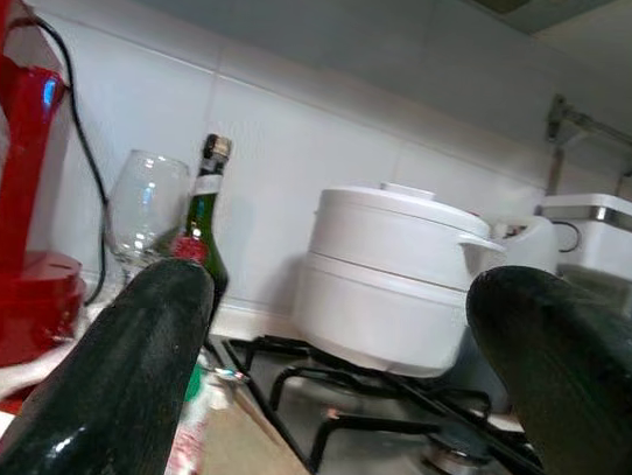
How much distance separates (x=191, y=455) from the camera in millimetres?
197

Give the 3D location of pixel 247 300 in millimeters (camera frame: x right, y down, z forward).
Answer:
(-93, 85, 625)

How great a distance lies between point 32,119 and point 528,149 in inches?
28.33

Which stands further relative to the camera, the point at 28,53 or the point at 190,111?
the point at 190,111

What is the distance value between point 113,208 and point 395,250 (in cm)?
27.0

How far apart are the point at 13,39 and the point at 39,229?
0.525 ft

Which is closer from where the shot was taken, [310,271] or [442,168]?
[310,271]

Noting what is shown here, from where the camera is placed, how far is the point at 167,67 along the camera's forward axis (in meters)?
0.562

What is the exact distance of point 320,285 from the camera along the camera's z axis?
482 millimetres

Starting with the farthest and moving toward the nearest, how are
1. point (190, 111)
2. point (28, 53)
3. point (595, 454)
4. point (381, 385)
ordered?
point (190, 111)
point (381, 385)
point (28, 53)
point (595, 454)

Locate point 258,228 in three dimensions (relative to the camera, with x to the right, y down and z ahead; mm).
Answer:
(-78, -12, 623)

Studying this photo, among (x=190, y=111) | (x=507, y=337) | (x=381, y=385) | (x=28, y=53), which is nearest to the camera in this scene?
(x=507, y=337)

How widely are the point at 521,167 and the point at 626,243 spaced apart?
194 millimetres

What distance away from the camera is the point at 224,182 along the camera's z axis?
1.970 ft

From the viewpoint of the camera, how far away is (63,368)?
59 mm

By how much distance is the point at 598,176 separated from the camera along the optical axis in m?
0.837

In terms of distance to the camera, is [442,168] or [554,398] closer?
[554,398]

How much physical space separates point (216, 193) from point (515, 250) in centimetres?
35.6

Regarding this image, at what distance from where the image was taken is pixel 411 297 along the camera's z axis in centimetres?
44.3

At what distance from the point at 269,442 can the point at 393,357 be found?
17.7 cm

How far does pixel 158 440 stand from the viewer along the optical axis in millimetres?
68

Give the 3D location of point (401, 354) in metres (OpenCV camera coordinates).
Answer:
(0.081, 0.112, 0.450)

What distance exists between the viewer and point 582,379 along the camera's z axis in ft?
0.223
